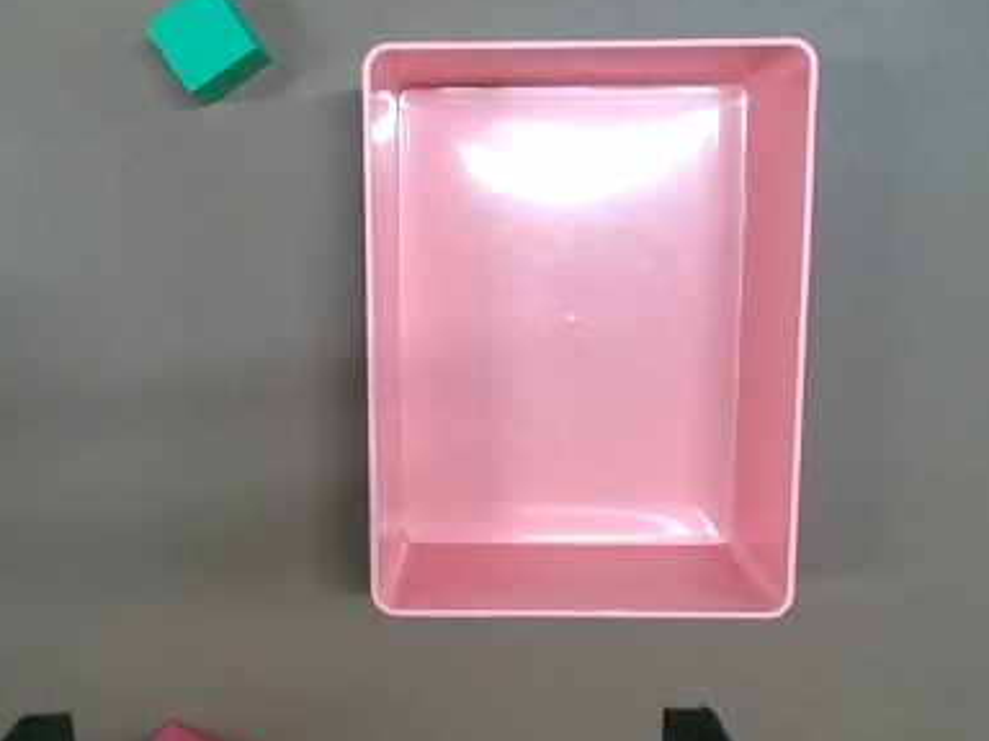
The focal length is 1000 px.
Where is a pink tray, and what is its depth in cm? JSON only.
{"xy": [588, 209], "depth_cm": 63.8}
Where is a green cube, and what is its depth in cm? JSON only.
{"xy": [204, 37], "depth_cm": 58.9}
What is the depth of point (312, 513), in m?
0.68
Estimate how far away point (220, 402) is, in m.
0.67
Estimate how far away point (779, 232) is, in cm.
58.1
